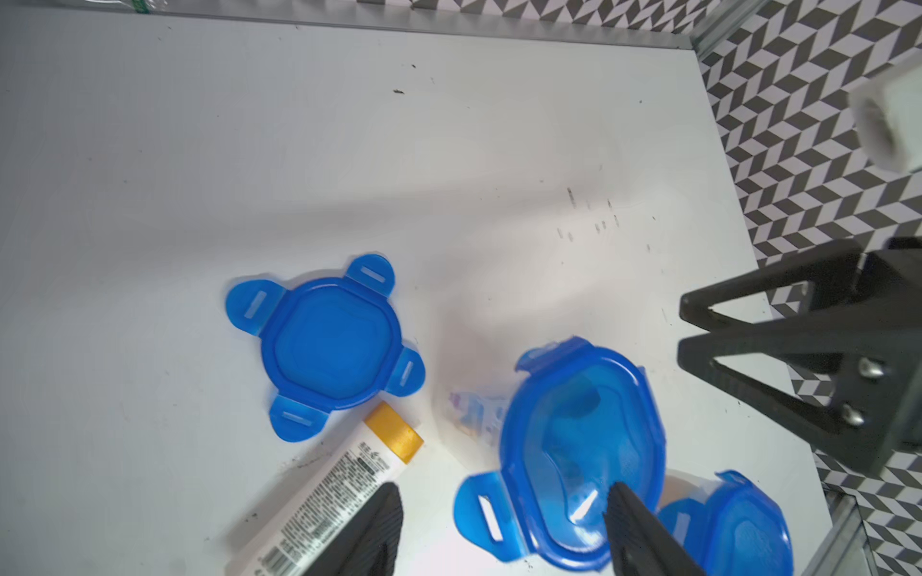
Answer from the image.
Aligning the TCP with the blue lid at <337, 354> requires a shift to the left.
The small white bottle lies to the gripper's left.
